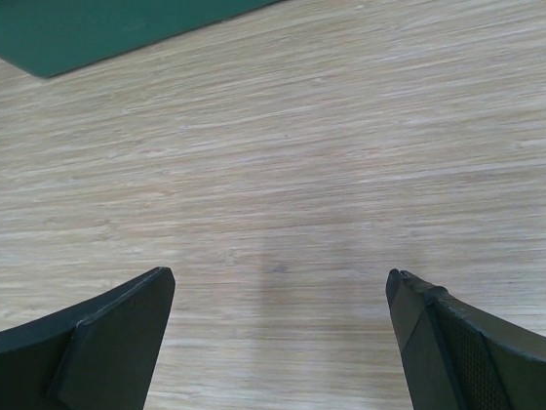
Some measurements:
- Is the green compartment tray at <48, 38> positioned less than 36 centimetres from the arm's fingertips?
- yep
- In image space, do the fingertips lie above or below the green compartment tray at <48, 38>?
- below
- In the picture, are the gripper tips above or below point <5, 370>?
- above
